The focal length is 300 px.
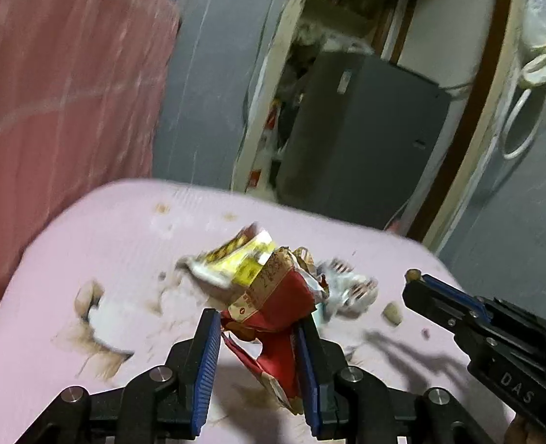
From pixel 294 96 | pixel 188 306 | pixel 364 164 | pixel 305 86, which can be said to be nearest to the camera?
pixel 188 306

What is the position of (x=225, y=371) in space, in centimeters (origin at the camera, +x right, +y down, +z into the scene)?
(-2.5, 8.0, 14.4)

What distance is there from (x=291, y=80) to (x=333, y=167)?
2.281 feet

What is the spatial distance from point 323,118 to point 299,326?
48.34 inches

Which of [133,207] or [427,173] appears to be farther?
[427,173]

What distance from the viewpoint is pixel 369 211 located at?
50.76 inches

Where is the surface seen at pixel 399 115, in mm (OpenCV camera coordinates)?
(512, -433, 1077)

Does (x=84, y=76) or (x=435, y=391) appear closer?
(x=435, y=391)

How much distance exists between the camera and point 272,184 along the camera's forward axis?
1725 mm

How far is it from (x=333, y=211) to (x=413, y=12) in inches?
57.35

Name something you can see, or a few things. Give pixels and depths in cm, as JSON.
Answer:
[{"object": "pink table", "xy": [58, 327], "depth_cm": 12.6}, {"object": "crumpled red wrapper", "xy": [276, 308], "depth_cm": 10.4}]

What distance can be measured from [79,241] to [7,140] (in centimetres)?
9.8

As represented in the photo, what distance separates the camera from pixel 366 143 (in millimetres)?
1116

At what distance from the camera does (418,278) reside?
17.3cm

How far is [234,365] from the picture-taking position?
0.489ft

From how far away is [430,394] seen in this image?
6.2 cm

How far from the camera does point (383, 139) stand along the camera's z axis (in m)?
1.121

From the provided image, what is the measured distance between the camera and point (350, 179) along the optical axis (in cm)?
119.1
